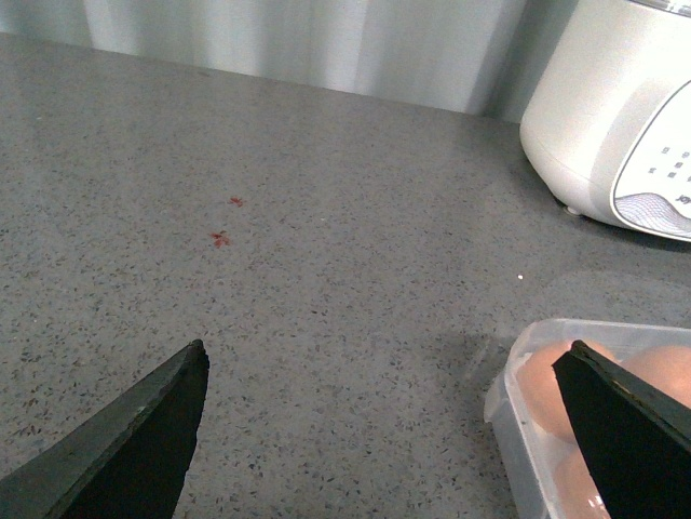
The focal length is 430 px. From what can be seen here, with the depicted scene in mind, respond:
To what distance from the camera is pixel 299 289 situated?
0.265 meters

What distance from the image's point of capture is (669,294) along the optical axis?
328 millimetres

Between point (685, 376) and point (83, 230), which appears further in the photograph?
point (83, 230)

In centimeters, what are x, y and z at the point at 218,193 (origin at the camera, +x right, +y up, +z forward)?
(-9.9, 5.7, 33.6)

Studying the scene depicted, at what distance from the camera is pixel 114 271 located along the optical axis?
251 millimetres

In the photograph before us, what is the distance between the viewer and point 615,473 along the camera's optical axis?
0.083 meters

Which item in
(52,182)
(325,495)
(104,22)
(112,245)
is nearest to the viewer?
(325,495)

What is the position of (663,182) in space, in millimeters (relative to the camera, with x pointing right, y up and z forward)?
(241, 63, 323)

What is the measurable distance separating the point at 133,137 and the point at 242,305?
9.34 inches

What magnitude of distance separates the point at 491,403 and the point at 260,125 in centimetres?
36.3

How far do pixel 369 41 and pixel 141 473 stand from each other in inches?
21.41

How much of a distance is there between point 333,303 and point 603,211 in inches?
9.95

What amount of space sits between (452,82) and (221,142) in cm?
31.1

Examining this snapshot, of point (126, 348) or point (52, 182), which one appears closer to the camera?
point (126, 348)

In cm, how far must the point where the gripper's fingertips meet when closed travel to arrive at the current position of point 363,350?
13.5

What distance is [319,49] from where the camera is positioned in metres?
0.525

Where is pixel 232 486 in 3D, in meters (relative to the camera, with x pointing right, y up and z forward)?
(-0.044, -0.087, 0.169)

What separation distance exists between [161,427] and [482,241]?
30.3 cm

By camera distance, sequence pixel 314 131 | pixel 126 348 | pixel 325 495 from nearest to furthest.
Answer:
pixel 325 495 → pixel 126 348 → pixel 314 131

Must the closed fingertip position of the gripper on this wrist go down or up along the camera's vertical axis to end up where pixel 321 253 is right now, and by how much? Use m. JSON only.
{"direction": "up", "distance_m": 0.030}

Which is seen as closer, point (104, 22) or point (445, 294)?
point (445, 294)

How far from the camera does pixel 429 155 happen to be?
1.511 feet

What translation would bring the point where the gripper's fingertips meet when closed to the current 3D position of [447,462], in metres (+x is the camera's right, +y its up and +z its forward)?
(0.037, -0.066, 0.089)

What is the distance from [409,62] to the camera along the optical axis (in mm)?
531

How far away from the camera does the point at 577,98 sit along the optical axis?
0.350 m

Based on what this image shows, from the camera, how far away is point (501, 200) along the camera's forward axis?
1.316ft

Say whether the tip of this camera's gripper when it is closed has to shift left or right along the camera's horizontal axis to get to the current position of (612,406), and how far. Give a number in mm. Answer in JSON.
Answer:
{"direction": "right", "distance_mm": 43}
